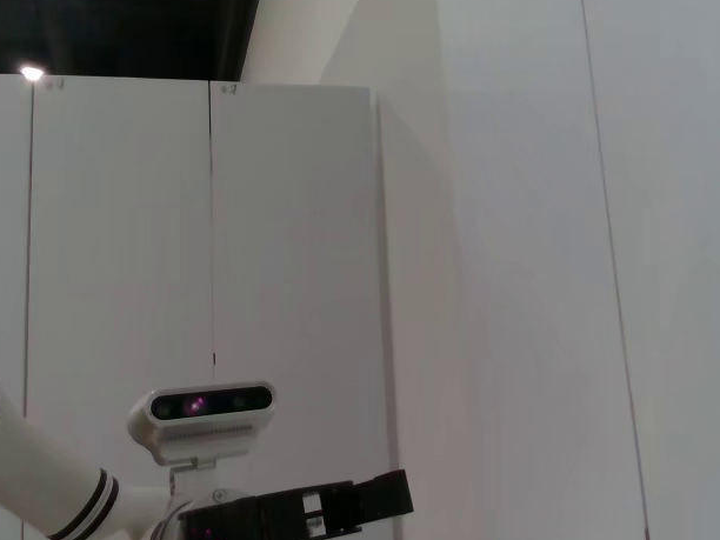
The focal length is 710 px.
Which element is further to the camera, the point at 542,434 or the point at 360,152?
the point at 360,152

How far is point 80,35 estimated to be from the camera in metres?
4.356

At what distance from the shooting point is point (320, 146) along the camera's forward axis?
1.522 m

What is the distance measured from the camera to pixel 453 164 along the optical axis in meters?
1.132

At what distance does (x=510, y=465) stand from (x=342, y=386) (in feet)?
1.851

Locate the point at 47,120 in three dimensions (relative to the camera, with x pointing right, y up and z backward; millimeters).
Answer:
(-624, 299, -1443)

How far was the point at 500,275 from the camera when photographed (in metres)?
1.000

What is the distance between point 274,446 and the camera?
1475mm

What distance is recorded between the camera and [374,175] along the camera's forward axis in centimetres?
151.3

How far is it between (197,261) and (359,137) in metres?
0.433

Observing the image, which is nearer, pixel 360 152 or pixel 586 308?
pixel 586 308

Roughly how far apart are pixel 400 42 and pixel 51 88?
70.8 centimetres

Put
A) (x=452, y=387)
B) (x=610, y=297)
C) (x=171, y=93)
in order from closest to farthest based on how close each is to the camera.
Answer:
(x=610, y=297) → (x=452, y=387) → (x=171, y=93)

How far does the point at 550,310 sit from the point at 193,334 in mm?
835

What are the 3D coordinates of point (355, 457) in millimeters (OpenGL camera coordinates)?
(-9, -393, -1498)

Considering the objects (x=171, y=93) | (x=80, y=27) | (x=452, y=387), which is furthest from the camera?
(x=80, y=27)

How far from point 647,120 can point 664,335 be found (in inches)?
8.40

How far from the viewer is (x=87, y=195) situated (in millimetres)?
1467

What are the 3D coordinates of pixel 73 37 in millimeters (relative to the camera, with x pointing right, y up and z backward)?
(-1738, 1415, -4381)

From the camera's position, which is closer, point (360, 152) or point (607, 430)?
point (607, 430)

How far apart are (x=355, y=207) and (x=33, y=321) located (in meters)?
0.689

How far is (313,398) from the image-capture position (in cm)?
149.8

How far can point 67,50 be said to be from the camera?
14.800 feet
